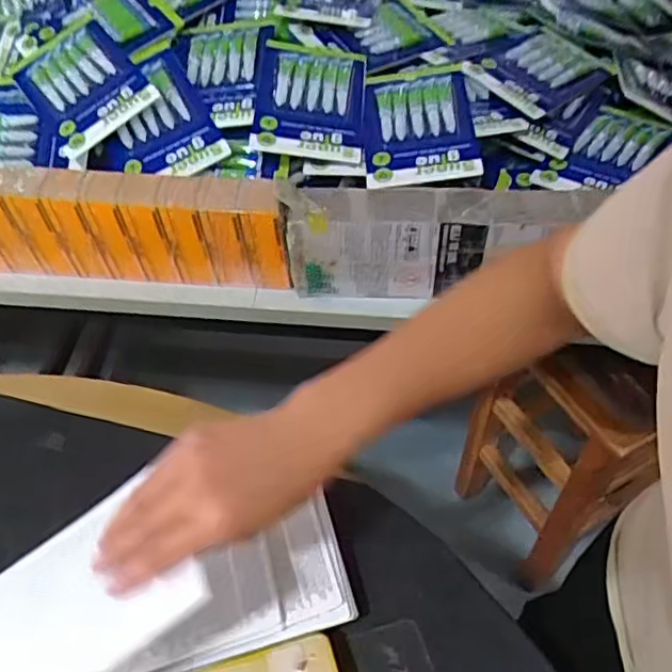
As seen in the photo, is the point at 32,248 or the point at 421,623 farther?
the point at 32,248

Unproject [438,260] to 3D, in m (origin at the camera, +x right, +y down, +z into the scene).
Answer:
(0.099, -0.073, 0.642)

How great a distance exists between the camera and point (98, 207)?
633 millimetres

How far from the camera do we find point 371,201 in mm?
626

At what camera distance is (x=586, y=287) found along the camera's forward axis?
0.377 m

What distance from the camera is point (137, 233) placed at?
0.657 m

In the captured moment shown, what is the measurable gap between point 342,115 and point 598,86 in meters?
0.318

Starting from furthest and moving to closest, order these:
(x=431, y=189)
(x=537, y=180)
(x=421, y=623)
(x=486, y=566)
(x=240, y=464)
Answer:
(x=486, y=566) > (x=537, y=180) > (x=431, y=189) > (x=421, y=623) > (x=240, y=464)

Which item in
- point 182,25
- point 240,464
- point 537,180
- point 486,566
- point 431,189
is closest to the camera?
point 240,464

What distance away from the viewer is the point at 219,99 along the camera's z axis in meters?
0.712

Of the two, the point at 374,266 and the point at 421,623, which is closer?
the point at 421,623

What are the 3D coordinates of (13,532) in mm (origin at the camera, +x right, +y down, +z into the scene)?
(-273, 166, 563)

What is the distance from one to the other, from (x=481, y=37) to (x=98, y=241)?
508 mm

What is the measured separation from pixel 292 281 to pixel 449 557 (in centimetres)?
30.8

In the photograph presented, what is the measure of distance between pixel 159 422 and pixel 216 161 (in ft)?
0.904

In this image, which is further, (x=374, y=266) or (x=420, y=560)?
(x=374, y=266)

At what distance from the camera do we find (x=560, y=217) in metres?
0.602

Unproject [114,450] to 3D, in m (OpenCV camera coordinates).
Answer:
(-0.203, 0.105, 0.612)

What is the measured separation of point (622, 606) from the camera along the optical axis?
469 millimetres

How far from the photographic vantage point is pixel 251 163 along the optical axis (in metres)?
0.696

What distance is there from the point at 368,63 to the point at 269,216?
27.1 cm

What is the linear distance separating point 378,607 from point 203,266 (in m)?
0.370

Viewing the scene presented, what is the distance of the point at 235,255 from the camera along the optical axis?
663mm
